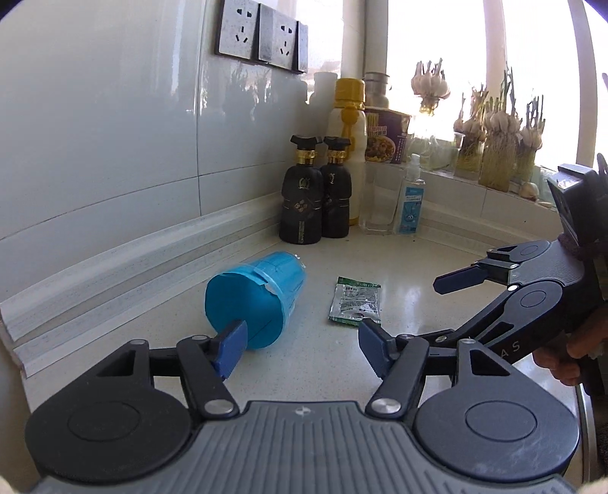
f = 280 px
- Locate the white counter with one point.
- (x=323, y=364)
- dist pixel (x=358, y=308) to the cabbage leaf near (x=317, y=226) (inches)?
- I can't answer that: there isn't a cabbage leaf in the photo.
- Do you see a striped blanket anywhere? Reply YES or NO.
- NO.
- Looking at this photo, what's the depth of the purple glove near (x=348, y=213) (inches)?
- There isn't a purple glove in this view.
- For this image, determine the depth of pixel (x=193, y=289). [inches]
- About 11.0 inches.
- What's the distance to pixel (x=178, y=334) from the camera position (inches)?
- About 8.5 inches.
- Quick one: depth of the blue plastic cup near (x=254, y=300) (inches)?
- About 7.2 inches.
